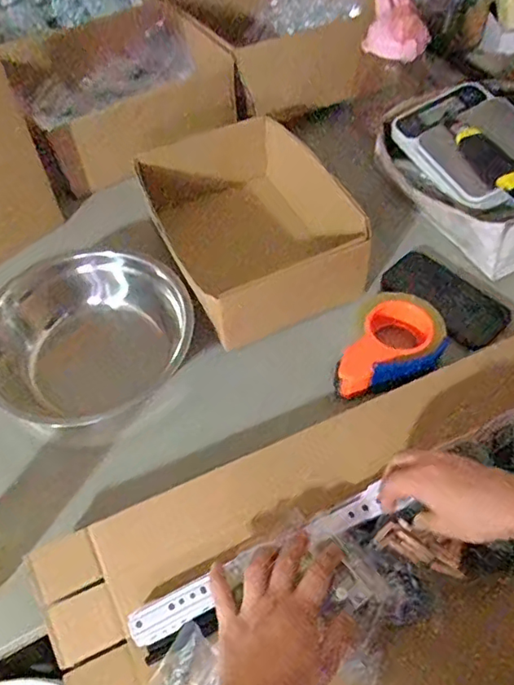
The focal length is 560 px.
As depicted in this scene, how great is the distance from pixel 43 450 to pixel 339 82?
84.8cm

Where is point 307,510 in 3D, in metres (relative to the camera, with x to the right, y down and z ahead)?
(0.050, 0.167, 0.553)

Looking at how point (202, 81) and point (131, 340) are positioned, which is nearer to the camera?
point (131, 340)

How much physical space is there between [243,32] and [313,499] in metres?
1.08

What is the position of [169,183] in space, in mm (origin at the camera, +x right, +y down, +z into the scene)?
(-122, -221, 785)

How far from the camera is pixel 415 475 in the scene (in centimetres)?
47.3

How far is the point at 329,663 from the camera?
1.408ft

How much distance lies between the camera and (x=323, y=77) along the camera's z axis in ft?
3.55

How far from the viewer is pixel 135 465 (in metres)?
0.69

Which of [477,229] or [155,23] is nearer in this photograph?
[477,229]

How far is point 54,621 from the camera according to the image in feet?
1.68

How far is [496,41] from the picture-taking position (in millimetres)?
1127

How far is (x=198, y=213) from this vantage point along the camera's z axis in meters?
0.79

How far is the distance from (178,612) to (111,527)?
10.5cm

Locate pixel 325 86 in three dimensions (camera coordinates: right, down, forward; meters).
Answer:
(0.132, -0.492, 1.088)

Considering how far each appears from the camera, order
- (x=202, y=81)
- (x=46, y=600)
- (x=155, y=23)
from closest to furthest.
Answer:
(x=46, y=600), (x=202, y=81), (x=155, y=23)

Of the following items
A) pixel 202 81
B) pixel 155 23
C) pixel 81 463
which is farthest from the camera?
pixel 155 23

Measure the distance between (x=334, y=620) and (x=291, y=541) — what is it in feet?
0.27

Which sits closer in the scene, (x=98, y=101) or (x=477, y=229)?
(x=477, y=229)

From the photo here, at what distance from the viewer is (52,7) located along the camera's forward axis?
44.93 inches

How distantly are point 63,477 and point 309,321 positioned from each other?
35.9 centimetres

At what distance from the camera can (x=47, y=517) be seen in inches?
25.12
